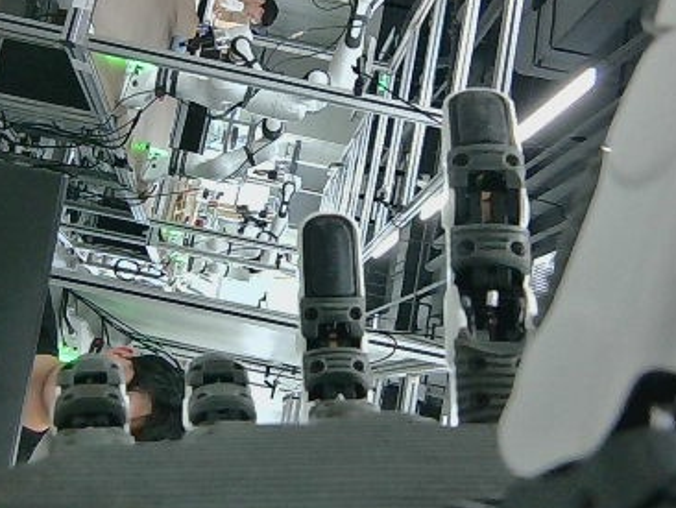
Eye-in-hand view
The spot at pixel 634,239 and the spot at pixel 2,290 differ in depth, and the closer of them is the spot at pixel 634,239.
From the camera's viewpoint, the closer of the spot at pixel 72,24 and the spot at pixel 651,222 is the spot at pixel 651,222.
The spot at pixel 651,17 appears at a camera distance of nine centimetres.
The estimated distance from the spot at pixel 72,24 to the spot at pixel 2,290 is one hundred eighty-two centimetres.
